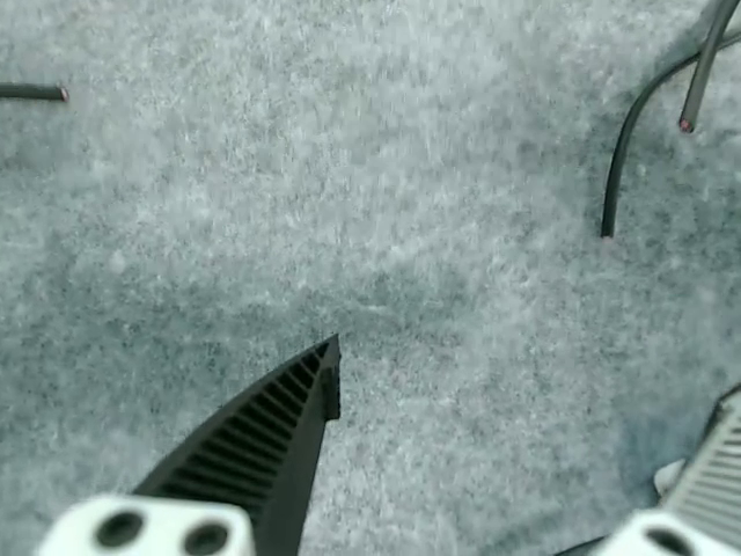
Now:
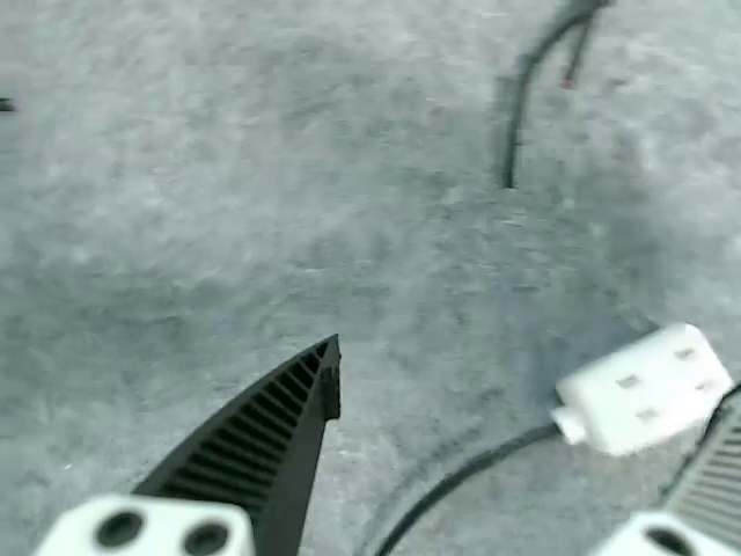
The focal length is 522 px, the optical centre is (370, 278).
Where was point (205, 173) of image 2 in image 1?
[263, 187]
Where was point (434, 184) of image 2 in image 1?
[518, 225]
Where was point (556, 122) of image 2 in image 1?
[661, 169]
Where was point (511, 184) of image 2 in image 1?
[608, 233]
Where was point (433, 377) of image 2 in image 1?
[499, 445]
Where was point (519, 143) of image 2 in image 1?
[619, 188]
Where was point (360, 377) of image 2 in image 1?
[415, 435]
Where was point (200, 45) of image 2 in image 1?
[274, 51]
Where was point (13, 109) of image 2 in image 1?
[63, 98]
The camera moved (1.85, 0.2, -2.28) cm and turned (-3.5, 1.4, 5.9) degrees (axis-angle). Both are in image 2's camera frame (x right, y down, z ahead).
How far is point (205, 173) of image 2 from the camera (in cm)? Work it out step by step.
Same point in image 1: (263, 187)
Lens distortion: small
Without the rotation = (263, 187) rotated by (3.5, -1.4, -5.9) degrees = (238, 166)
Parallax in x = 238 - 205 = 33 px
Pixels from centre = 238 - 370 = -132 px
Depth = (focal length * move right - pixels from centre * move ahead) / parallax = (522 * 1.85 - (-132) * (-2.28)) / 33 = (965.7 - 300.96) / 33 = 664.74 / 33 = 20.1 cm
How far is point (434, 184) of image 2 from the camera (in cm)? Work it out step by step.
Same point in image 1: (518, 225)
Lens distortion: small
Without the rotation = (518, 225) rotated by (3.5, -1.4, -5.9) degrees = (498, 179)
Parallax in x = 498 - 434 = 64 px
Pixels from centre = 498 - 370 = 128 px
Depth = (focal length * move right - pixels from centre * move ahead) / parallax = (522 * 1.85 - 128 * (-2.28)) / 64 = (965.7 - (-291.84)) / 64 = 1257.54 / 64 = 19.6 cm
